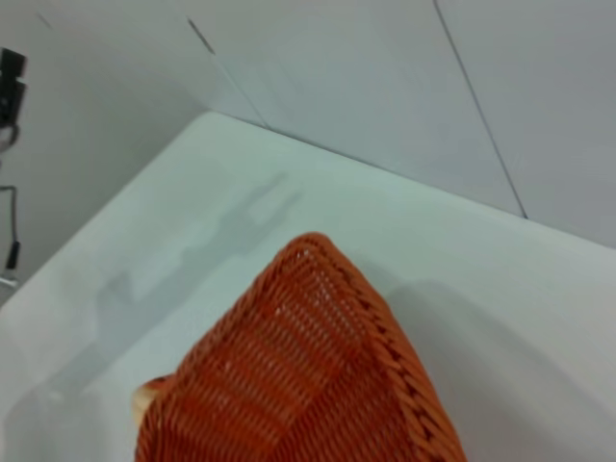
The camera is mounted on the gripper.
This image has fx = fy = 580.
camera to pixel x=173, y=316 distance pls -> 68.7 cm.
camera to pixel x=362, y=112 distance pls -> 52.3 cm.
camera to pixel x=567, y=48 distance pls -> 29.3 cm.
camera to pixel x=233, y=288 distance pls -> 64.7 cm.
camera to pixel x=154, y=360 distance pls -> 65.8 cm.
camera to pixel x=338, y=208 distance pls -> 62.1 cm.
